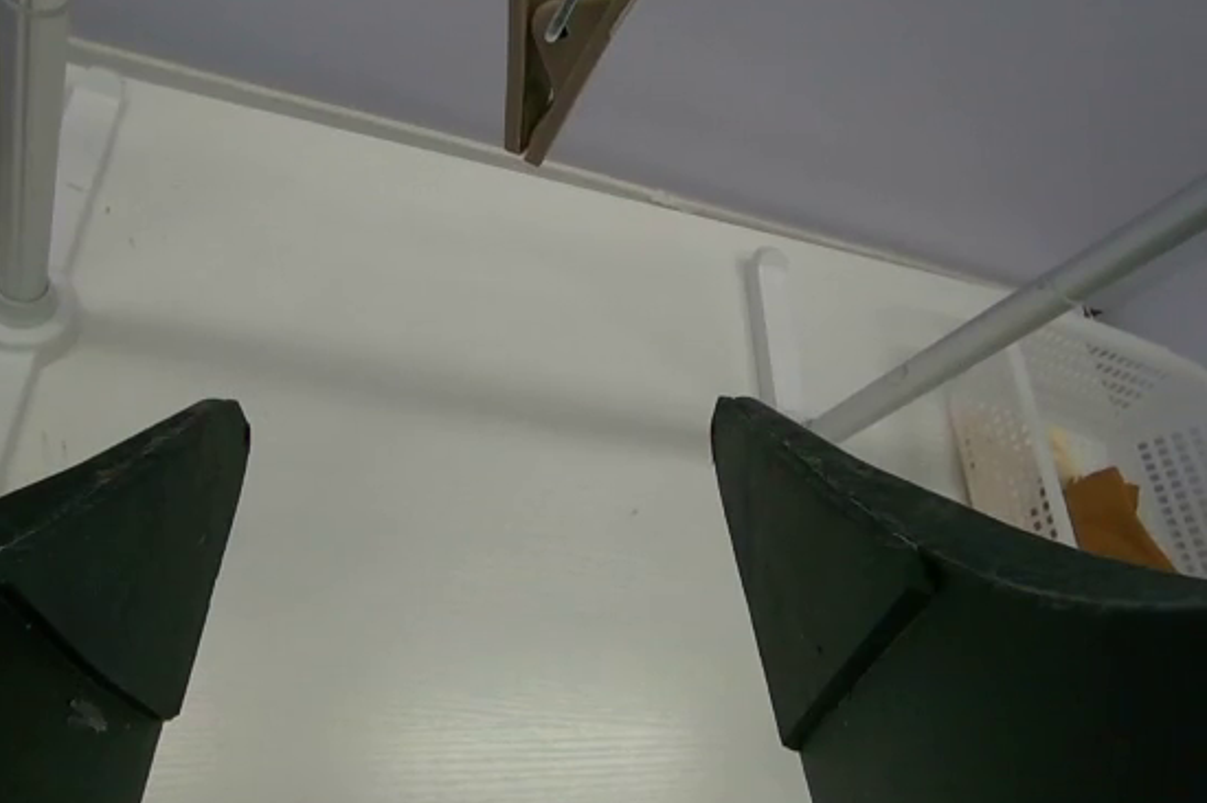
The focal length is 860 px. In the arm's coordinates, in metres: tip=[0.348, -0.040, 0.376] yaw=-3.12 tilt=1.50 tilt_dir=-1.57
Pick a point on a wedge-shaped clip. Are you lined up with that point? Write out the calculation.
Wedge-shaped clip: pixel (560, 20)
Where the gripper would land if it went straight down: (232, 738)
Offset right in the picture ≈ 0.009 m
Offset up in the picture ≈ 0.084 m
Picture right, in the arm's axes = (cos(yaw), sin(yaw)) = (cos(-3.12), sin(-3.12)) = (-1.000, -0.022)
Picture up, in the arm's axes = (-sin(yaw), cos(yaw)) = (0.022, -1.000)
Move = offset right × picture right + offset up × picture up = 0.009 × (-1.000, -0.022) + 0.084 × (0.022, -1.000) = (-0.007, -0.084) m
Target = tip + move = (0.348, -0.040) + (-0.007, -0.084) = (0.341, -0.124) m
Length of the move = √((-0.007)² + (-0.084)²) = 0.084 m
Lined up (within 0.02 m)? 0.084 ≥ 0.02, so no
